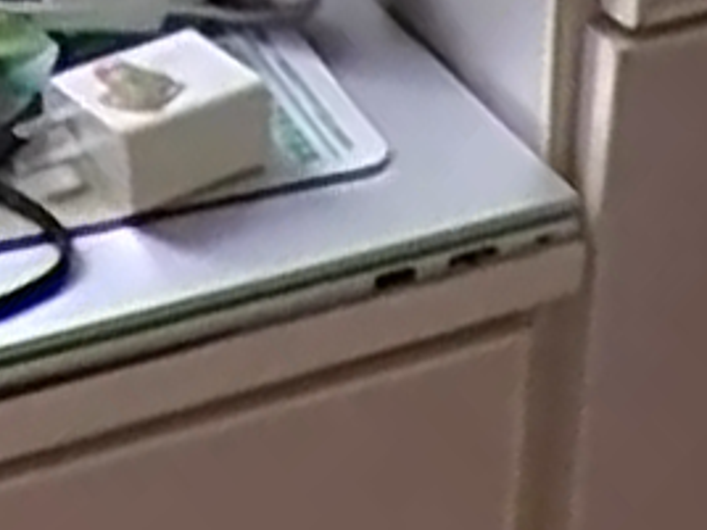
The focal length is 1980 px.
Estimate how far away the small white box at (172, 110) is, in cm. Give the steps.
Edges: (78, 154), (263, 82)
Real size ≈ 5.8 cm
Apparent size = √((263 − 78)² + (154 − 82)²) = 199 px
Depth = focal length × real size / apparent size = 1980 × 5.8 / 199 = 57.7 cm
